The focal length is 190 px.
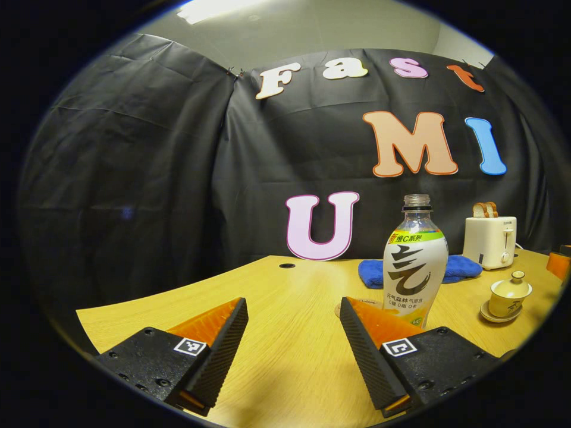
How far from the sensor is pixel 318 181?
787 mm

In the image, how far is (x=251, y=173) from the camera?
865 mm

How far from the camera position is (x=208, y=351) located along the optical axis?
62 mm

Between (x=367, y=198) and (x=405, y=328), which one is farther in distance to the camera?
(x=367, y=198)

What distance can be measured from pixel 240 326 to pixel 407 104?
36.73 inches

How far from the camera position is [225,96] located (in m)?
0.868

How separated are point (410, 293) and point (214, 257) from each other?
83.7cm

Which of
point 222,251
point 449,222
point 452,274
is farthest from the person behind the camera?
point 222,251

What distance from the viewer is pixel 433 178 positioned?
0.555 meters

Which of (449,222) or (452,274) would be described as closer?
(452,274)

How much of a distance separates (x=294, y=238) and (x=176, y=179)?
1.866 feet

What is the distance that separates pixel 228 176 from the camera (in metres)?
0.838

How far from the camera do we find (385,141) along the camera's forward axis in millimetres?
606

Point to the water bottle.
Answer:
(414, 264)

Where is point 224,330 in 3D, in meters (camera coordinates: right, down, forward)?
(-0.036, 0.076, 0.086)

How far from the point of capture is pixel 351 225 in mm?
705

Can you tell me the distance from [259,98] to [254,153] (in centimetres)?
38.7

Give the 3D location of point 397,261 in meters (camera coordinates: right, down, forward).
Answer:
(0.092, 0.044, 0.134)
